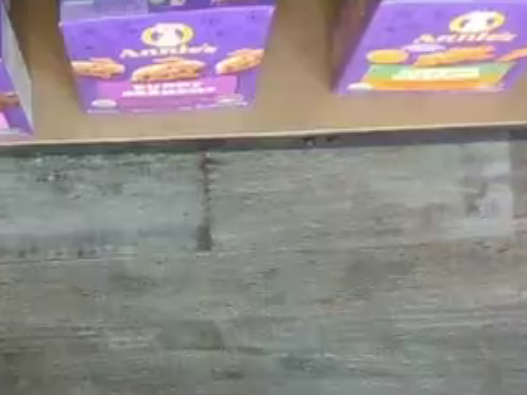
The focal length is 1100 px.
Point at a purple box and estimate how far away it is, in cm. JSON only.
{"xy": [164, 30], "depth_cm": 73.1}
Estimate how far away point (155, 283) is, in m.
0.96
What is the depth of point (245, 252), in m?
0.97
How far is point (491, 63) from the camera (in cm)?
82.4
